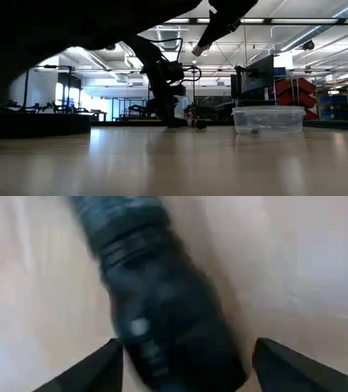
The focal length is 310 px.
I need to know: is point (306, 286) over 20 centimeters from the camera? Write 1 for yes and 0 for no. 0
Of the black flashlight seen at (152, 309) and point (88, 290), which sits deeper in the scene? Point (88, 290).
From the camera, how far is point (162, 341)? 9.2 centimeters.
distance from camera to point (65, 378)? 7.3 centimeters.
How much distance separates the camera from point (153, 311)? 9.2 centimeters.
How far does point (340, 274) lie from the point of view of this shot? 11.2 centimeters.
